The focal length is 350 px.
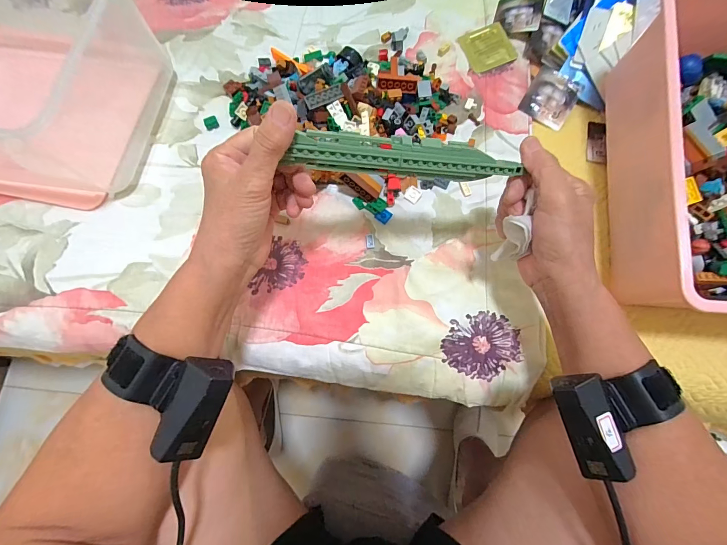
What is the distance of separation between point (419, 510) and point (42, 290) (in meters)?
0.615

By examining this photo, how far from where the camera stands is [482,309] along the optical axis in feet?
1.219

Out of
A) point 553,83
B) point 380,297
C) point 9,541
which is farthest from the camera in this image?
point 553,83

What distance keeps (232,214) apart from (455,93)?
0.343 meters

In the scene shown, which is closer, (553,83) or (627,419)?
(627,419)

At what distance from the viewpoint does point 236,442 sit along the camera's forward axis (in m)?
0.354

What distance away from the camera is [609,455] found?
0.753 feet

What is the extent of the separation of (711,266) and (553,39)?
1.081 ft

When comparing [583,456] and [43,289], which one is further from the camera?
[43,289]

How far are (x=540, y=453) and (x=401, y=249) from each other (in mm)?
252

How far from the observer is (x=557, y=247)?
26.4 cm

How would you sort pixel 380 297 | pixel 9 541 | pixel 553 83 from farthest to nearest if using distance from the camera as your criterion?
pixel 553 83 > pixel 380 297 > pixel 9 541

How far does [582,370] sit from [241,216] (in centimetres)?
27.9

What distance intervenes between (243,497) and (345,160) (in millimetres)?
338

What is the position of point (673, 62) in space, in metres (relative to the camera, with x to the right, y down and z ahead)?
(0.279, -0.190, 0.309)

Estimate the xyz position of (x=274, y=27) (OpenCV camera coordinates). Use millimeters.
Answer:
(-124, -344, 491)

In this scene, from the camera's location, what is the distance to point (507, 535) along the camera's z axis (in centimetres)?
35.1

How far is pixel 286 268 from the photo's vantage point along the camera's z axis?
393mm

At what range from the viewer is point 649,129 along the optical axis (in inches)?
12.99

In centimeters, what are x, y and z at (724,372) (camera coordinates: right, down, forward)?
(37.5, 10.3, 35.5)

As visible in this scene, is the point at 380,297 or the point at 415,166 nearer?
the point at 415,166

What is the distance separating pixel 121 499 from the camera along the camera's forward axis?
0.797 ft

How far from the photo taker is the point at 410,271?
1.257 ft
